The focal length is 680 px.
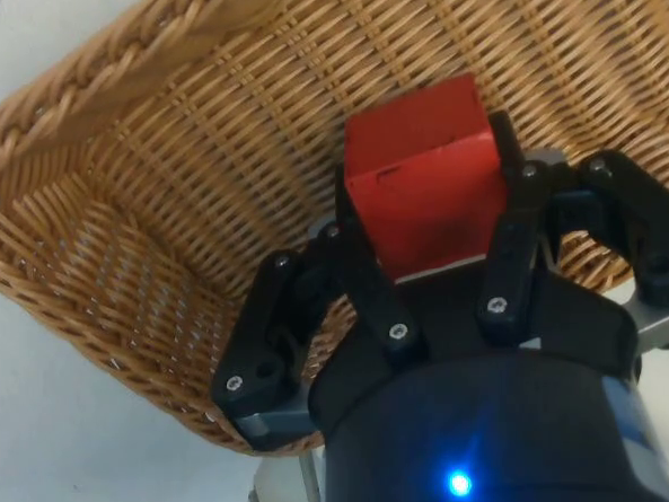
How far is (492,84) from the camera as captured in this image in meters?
0.270

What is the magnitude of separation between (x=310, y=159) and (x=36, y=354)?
0.597 ft

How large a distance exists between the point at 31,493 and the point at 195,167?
0.259 meters

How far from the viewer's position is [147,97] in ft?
0.856

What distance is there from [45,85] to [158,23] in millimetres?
39

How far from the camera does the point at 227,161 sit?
0.281 meters

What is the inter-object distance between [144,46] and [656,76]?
0.197 m

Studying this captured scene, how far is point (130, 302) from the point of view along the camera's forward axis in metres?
0.281

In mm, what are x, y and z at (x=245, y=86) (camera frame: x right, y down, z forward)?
(-34, -63, 264)

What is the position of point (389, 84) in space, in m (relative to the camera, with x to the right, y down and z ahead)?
(0.021, -0.065, 0.267)

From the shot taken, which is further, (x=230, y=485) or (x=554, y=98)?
(x=230, y=485)

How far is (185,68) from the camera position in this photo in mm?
256

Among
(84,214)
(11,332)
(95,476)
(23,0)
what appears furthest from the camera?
(95,476)

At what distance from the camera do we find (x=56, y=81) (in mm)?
208

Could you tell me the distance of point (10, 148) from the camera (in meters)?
0.218

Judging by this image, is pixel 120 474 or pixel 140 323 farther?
pixel 120 474

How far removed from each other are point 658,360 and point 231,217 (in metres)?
0.258

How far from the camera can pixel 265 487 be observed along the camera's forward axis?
433 mm

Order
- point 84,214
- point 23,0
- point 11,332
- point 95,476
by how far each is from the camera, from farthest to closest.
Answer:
point 95,476 → point 11,332 → point 84,214 → point 23,0

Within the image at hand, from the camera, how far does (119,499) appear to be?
0.428m

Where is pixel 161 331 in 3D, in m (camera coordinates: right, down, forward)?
(-0.073, 0.034, 0.290)

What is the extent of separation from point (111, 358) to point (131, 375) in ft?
0.035
